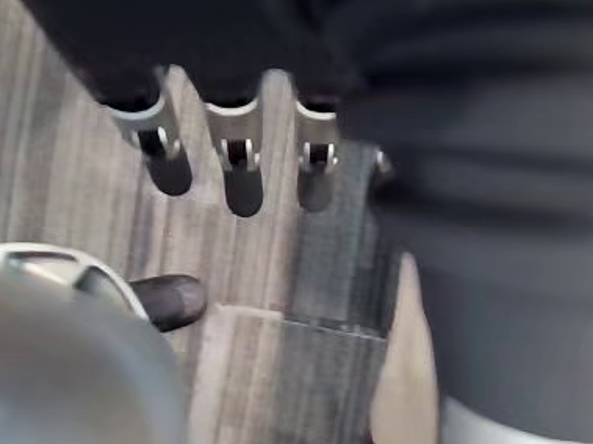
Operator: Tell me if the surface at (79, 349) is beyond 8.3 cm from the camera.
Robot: yes
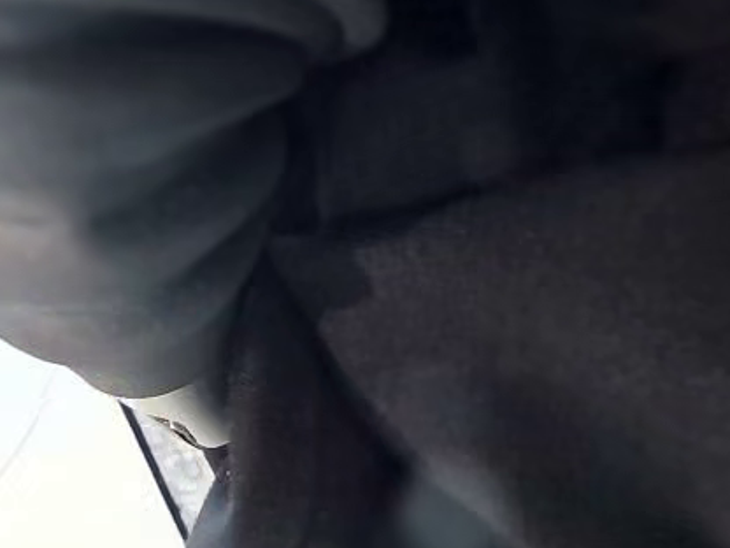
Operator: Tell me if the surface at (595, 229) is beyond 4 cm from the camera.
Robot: yes
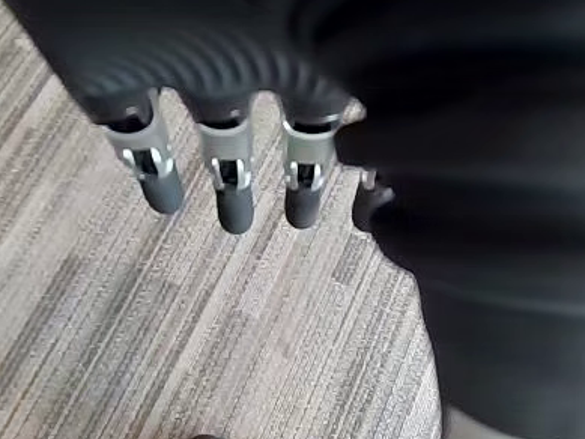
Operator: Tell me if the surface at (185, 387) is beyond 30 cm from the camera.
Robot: yes
